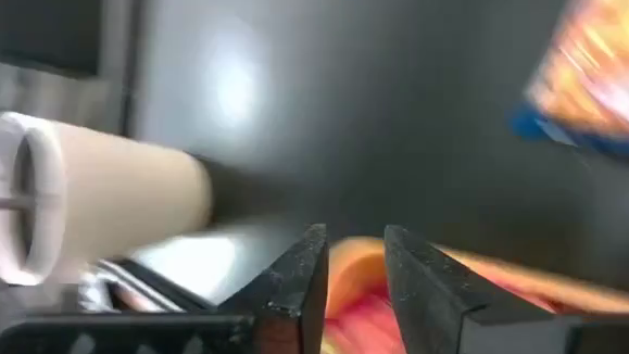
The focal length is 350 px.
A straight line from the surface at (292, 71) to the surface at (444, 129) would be 14 cm long.
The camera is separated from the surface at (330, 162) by 27 cm.
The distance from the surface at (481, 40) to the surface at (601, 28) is 7 cm.
